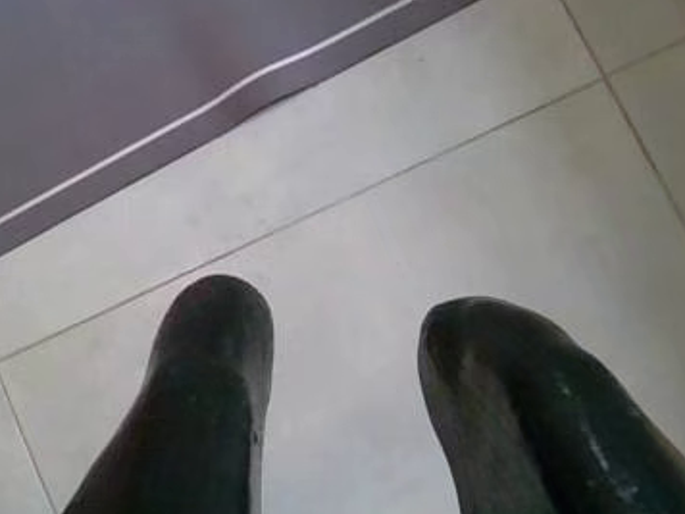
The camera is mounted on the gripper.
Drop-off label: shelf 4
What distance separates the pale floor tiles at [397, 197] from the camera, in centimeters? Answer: 65.9 centimeters.
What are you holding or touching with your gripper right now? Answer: Nothing, it's empty.
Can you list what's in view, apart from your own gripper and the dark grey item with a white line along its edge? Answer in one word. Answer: Tiles
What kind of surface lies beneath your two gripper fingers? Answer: A pale tiled floor lies beneath your gripper fingers.
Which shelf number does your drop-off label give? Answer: The label gives shelf 4.
